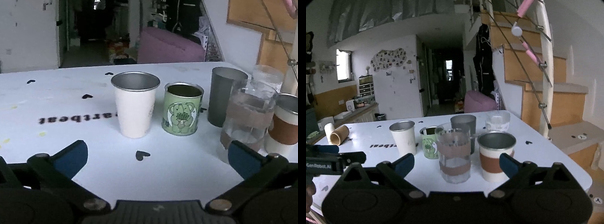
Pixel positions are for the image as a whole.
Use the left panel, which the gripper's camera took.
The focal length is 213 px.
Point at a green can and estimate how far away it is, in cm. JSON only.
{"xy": [182, 109], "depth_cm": 36.1}
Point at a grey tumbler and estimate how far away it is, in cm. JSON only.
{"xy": [223, 95], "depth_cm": 38.5}
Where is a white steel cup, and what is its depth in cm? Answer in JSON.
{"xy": [135, 108], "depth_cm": 33.2}
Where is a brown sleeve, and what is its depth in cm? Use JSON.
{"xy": [288, 131], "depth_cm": 29.7}
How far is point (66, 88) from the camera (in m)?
0.532
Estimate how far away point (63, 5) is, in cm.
286.9
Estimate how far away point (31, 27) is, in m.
2.324
